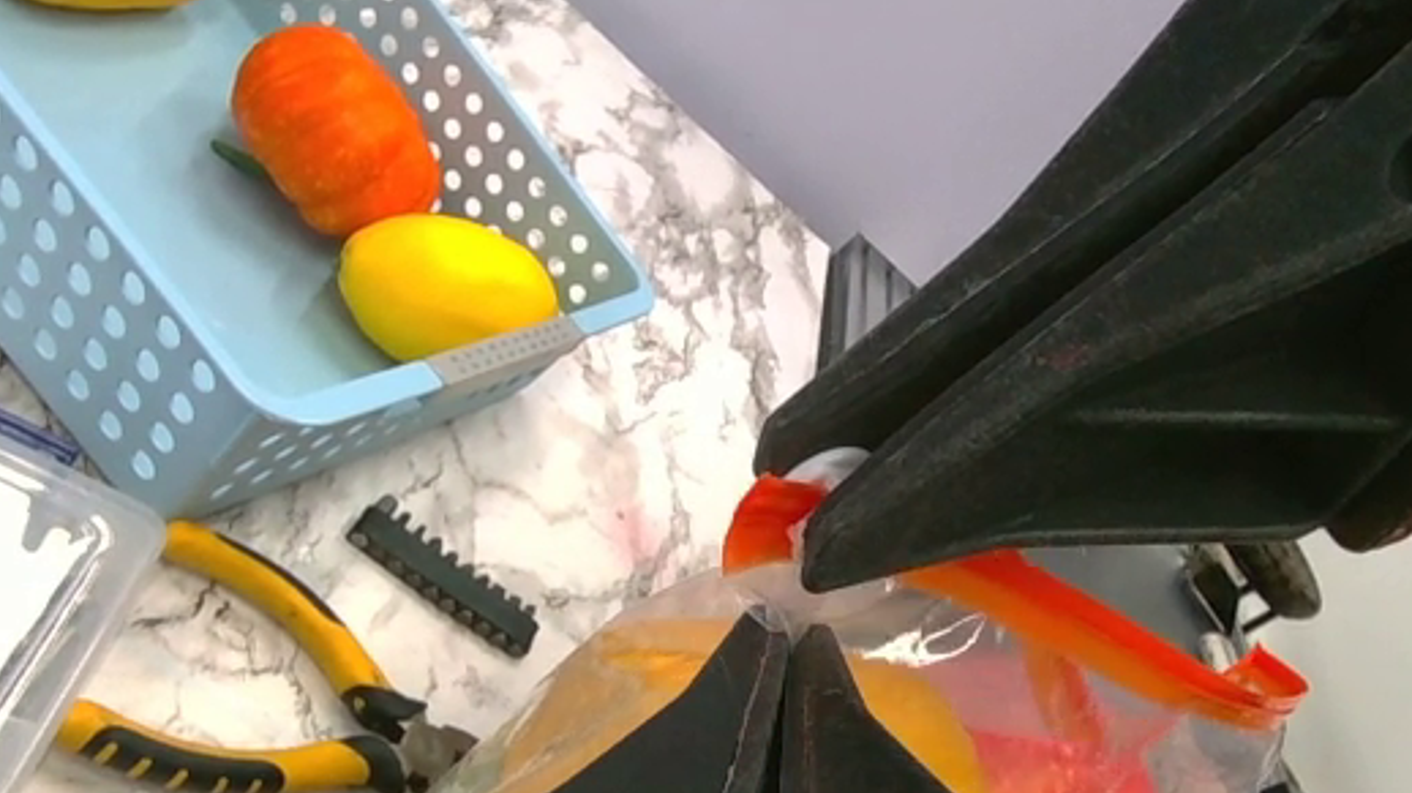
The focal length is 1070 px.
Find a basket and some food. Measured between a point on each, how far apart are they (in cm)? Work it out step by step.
Basket: at (151, 284), depth ≈ 27.6 cm
Food: at (434, 284), depth ≈ 40.4 cm
Offset in the image plane ≈ 3.9 cm
Depth offset = 40.4 − 27.6 = 12.8 cm
Distance = √(offset in the image plane² + depth offset²) = √(3.9² + 12.8²) = 13.4 cm
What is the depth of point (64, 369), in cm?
30.9
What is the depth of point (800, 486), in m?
0.14
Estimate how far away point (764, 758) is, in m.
0.09
